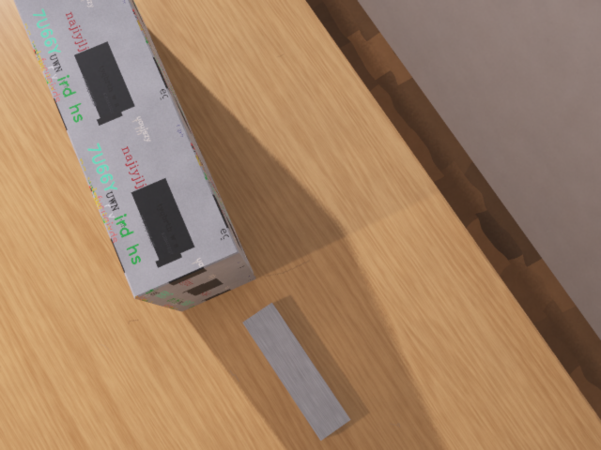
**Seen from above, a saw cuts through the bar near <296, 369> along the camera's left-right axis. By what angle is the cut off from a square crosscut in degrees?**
35

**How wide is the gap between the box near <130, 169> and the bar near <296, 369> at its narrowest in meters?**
0.020

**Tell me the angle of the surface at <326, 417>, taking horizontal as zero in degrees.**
0

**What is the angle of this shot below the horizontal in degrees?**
81

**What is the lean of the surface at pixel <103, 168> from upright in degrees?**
90

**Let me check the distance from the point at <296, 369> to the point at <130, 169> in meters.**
0.189

